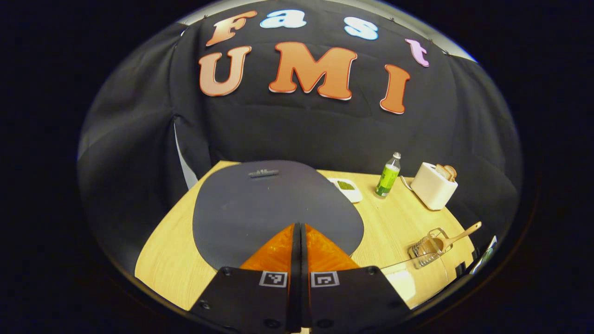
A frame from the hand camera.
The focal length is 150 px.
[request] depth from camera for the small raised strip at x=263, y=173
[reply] 9.9 inches
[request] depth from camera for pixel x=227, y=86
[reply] 22.3 inches
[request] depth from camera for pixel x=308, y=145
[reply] 28.1 inches
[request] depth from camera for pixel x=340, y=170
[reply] 30.5 inches
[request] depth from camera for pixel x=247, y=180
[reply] 9.3 inches
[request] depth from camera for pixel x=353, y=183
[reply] 24.0 inches
